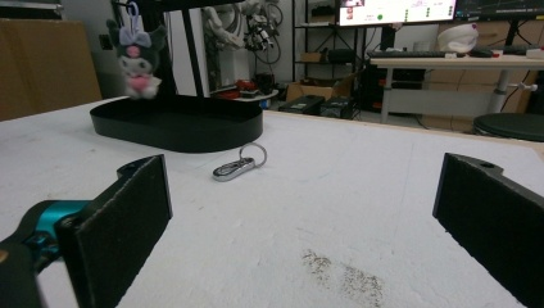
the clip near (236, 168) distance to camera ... 11.3 inches.
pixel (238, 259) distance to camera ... 7.1 inches.
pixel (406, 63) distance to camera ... 50.7 inches.
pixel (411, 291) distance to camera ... 6.0 inches.
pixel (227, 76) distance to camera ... 123.9 inches.
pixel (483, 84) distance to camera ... 78.4 inches.
